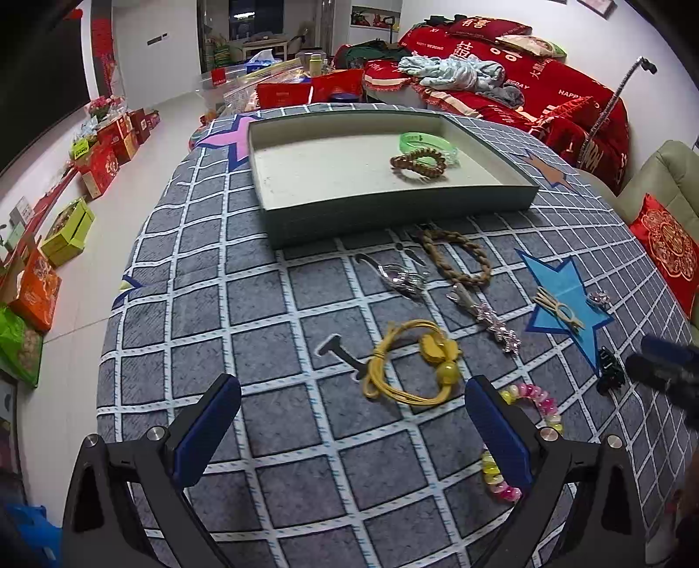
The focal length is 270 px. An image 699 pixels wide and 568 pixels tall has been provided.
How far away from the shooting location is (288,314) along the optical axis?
15.8cm

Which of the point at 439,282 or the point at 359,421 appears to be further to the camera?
the point at 439,282

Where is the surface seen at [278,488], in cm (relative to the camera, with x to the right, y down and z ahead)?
(-3.6, 9.1, 10.3)

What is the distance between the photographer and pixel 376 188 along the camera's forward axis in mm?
235

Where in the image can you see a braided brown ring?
(459, 258)

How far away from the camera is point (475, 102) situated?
1015 millimetres

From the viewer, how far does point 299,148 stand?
28.0 cm

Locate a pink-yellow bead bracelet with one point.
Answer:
(545, 403)

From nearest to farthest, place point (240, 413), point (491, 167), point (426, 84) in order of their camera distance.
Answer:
point (240, 413) → point (491, 167) → point (426, 84)

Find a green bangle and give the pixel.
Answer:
(430, 142)

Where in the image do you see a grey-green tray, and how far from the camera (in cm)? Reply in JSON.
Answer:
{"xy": [393, 214], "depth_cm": 19.8}

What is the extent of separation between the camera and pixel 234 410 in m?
0.10

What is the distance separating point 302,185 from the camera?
0.764ft

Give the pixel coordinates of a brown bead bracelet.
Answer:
[420, 162]

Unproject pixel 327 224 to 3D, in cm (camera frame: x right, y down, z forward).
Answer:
(-1.8, -5.2, 18.3)

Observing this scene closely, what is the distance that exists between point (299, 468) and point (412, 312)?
0.11 m

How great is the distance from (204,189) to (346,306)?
0.658 ft

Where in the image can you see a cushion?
(669, 249)

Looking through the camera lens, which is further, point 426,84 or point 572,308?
point 426,84

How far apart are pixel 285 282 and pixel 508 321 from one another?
155 mm

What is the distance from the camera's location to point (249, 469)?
10.7 cm

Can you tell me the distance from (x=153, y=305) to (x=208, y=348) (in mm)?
62

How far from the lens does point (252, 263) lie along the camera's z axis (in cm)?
17.5
